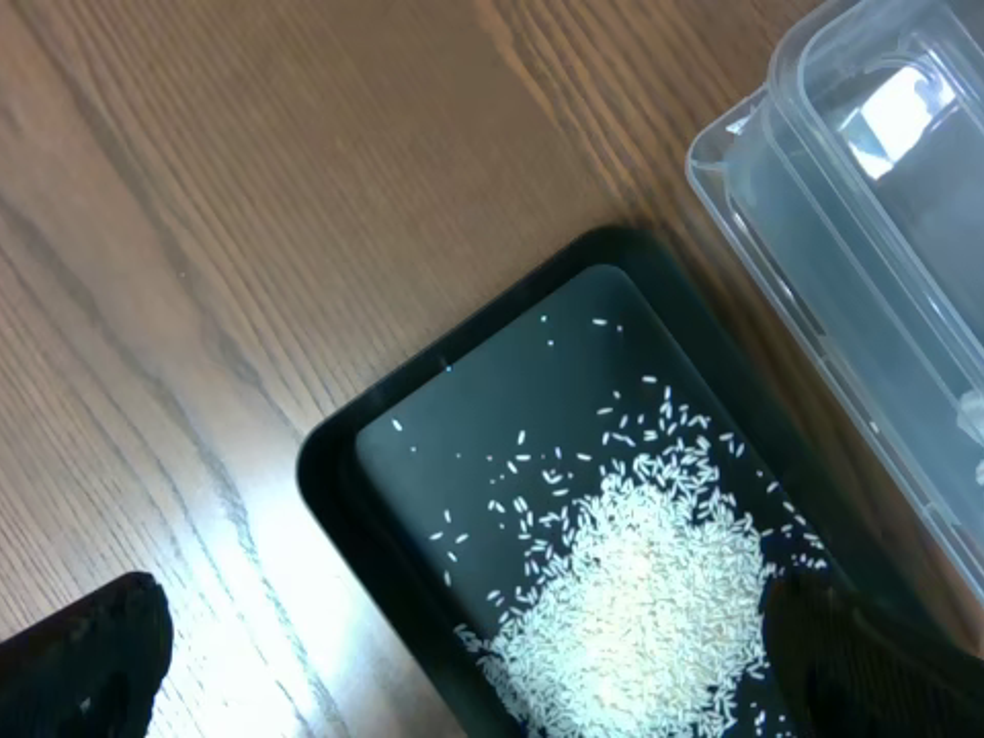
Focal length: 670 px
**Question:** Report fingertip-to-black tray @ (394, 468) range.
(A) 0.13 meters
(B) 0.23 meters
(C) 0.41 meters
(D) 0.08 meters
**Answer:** B

